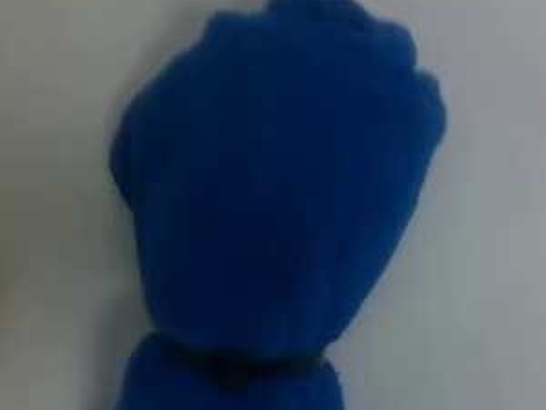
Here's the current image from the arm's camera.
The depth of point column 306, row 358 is 25 cm.
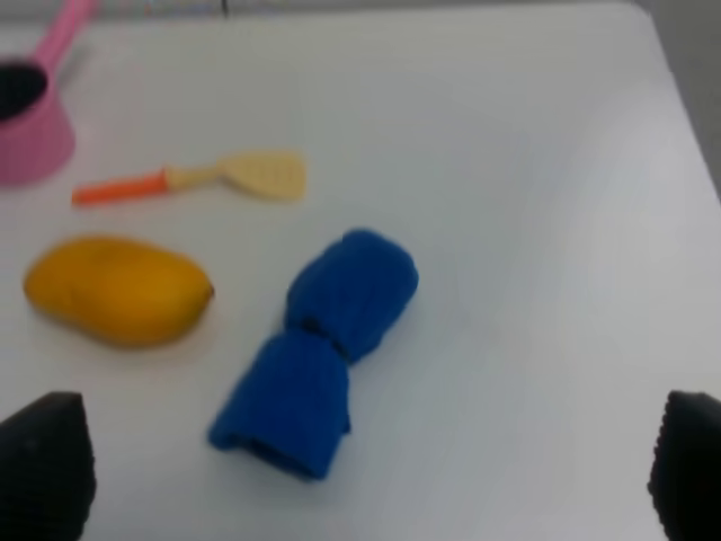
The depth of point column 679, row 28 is 68 cm.
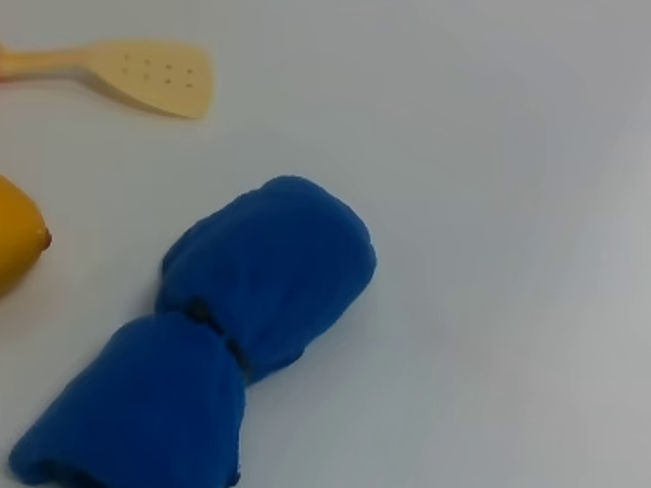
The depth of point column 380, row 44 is 55 cm.
